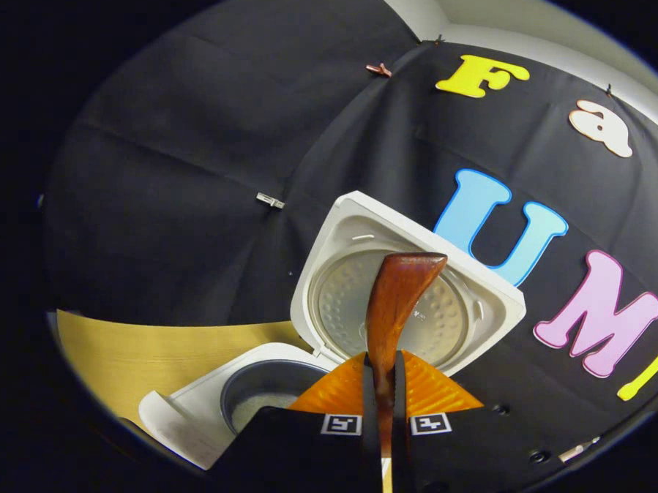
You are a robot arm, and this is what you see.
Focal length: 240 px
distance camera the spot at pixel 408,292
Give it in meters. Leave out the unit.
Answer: 0.095
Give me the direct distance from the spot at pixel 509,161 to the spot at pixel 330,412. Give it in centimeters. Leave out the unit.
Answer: 65.1
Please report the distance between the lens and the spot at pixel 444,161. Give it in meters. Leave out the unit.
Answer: 0.514
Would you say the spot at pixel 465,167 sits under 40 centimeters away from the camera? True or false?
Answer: False
